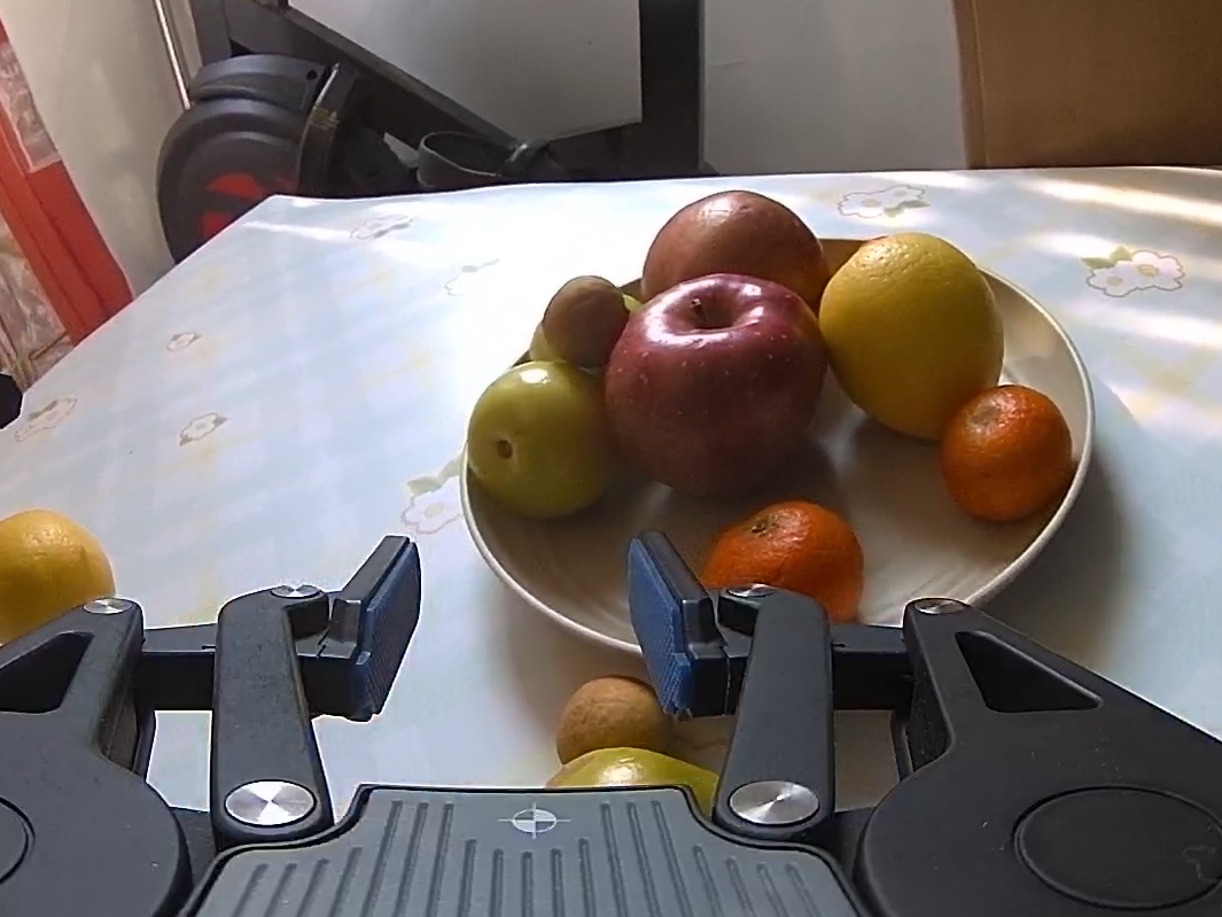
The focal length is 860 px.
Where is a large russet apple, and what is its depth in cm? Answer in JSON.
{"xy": [713, 380], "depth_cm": 21.8}
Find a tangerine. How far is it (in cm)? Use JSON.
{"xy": [795, 545], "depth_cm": 19.0}
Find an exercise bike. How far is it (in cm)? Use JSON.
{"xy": [292, 106], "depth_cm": 98.0}
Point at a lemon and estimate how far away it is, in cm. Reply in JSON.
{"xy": [910, 323], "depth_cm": 22.3}
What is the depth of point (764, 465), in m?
0.23
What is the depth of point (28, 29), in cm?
107.0
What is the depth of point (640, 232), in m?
0.43
